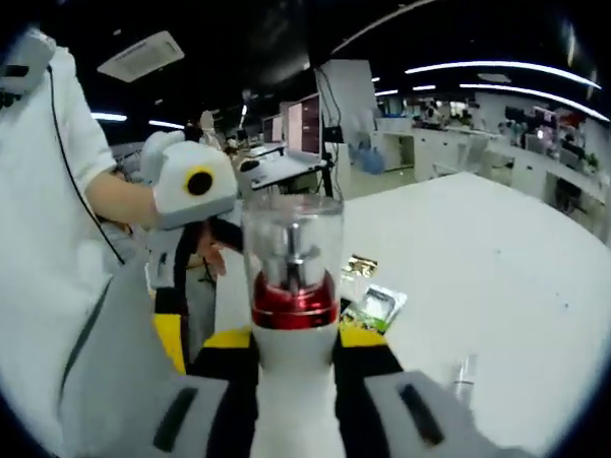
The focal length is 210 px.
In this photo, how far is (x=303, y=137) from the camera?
0.77 meters

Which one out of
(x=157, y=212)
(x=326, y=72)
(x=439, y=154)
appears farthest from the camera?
(x=326, y=72)

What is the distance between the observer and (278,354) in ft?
0.26

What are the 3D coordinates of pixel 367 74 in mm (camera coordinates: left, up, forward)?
(-1414, 3448, 3695)

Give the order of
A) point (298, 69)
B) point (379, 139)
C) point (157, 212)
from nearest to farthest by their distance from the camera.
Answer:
point (157, 212)
point (298, 69)
point (379, 139)

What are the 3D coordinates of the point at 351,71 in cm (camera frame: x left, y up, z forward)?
(-102.7, 343.4, 363.9)

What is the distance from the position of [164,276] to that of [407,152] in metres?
4.02

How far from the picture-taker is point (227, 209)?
18.9 cm

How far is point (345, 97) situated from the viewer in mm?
3834

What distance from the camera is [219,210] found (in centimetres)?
18.3

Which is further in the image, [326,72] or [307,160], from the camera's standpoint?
[326,72]

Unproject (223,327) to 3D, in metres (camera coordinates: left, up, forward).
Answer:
(0.141, -0.170, 0.319)

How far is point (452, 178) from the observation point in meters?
0.79

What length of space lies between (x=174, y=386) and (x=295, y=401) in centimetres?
5.8

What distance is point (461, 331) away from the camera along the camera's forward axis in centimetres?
22.1

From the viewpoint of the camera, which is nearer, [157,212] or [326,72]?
[157,212]

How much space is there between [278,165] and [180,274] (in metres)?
0.75

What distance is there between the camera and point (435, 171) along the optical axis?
164.4cm

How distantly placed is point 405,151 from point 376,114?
3.010 feet

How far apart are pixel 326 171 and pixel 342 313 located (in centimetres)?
67.9

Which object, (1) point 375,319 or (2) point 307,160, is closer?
(1) point 375,319

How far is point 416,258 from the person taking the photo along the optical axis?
39.2 cm

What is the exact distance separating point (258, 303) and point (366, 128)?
14.015ft
